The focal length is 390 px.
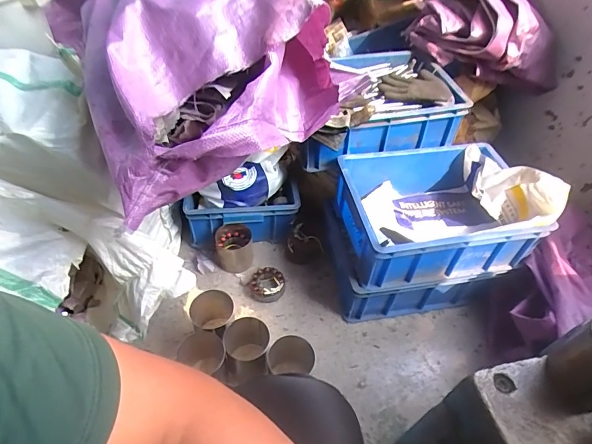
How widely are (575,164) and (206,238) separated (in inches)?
40.44

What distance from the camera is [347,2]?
1312mm

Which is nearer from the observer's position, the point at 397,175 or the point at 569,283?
the point at 569,283

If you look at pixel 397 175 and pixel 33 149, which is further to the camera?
pixel 397 175

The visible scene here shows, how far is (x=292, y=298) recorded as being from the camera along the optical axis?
38.46 inches

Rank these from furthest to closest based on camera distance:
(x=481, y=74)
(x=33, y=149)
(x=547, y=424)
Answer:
(x=481, y=74)
(x=33, y=149)
(x=547, y=424)

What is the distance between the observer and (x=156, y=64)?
57.9 centimetres

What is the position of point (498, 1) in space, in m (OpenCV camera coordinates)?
(0.469, -0.511, 0.904)

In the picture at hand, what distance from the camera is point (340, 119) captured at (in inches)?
32.48

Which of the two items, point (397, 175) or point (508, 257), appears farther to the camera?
point (397, 175)

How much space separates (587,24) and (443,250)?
74.3 centimetres

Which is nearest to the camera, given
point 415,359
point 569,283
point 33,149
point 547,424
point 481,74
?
point 547,424

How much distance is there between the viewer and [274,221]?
1008 mm

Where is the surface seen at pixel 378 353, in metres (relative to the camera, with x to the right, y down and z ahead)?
(0.188, 0.299, 0.888)

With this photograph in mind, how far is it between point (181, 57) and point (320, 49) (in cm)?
22.9

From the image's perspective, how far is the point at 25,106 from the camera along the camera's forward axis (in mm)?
728

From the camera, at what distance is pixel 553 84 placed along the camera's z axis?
1.111m

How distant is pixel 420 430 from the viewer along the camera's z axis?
1.818ft

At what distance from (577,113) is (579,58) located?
0.141 metres

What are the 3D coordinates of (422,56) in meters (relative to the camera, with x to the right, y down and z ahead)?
(0.338, -0.442, 1.041)

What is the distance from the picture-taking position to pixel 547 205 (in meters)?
0.783

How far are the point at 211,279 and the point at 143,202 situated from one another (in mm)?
569

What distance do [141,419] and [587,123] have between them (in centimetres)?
124.1
